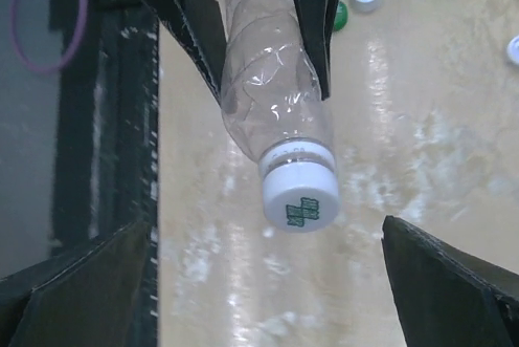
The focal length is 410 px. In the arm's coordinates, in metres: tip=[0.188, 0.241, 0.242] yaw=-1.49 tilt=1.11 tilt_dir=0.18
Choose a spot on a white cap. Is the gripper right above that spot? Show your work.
White cap: pixel (301, 193)
Where the gripper would land: (267, 230)
Gap right in the picture: about 0.014 m
Gap up in the picture: about 0.012 m
Picture right, in the arm's axes = (cos(yaw), sin(yaw)) = (cos(-1.49), sin(-1.49)) = (0.081, -0.997)
Picture up, in the arm's axes = (-sin(yaw), cos(yaw)) = (0.997, 0.081)
Move = gap right * picture right + gap up * picture up = 0.014 * (0.081, -0.997) + 0.012 * (0.997, 0.081) = (0.013, -0.013) m
New position = tip + move = (0.188, 0.241) + (0.013, -0.013) = (0.201, 0.228) m
Length of the move = sqrt(0.013^2 + (-0.013)^2) = 0.018 m
Lined up (within 0.02 m)? 0.018 < 0.02, so yes
